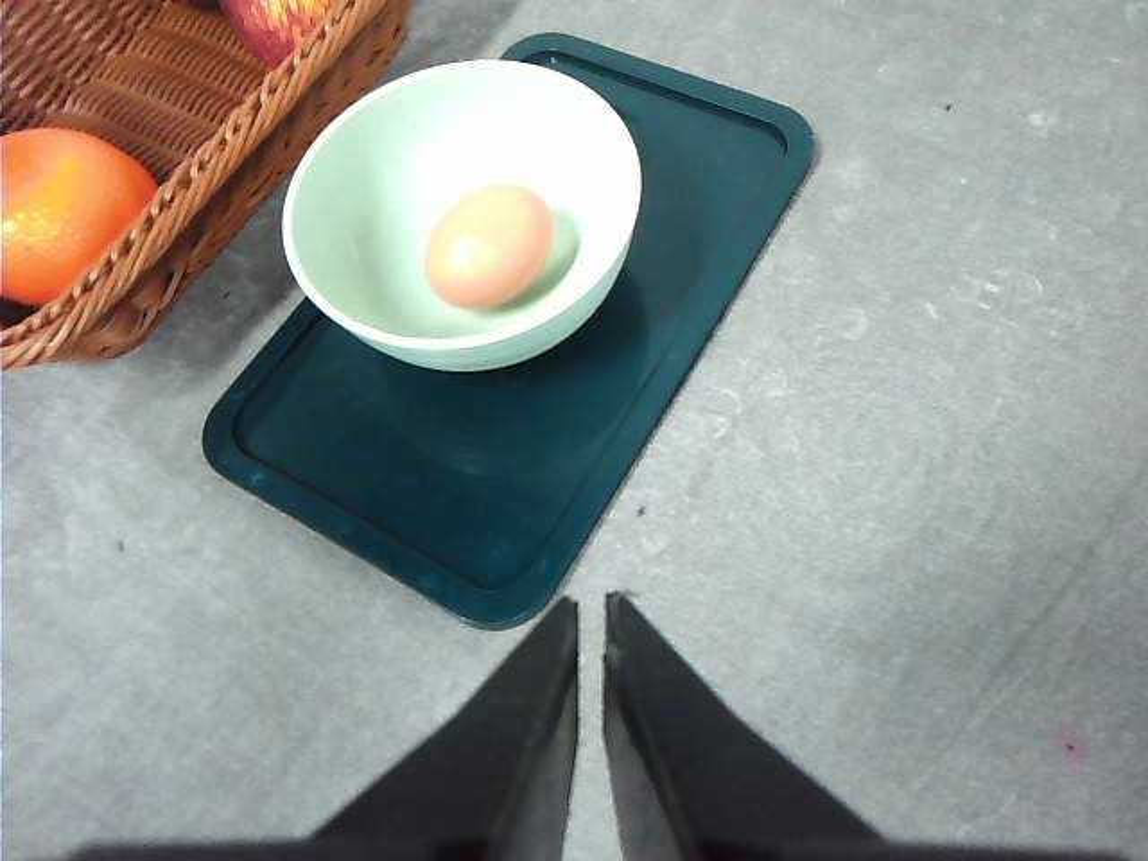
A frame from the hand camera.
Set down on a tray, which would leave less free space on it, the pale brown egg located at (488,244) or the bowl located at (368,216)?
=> the bowl
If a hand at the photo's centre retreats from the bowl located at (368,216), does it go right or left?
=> right
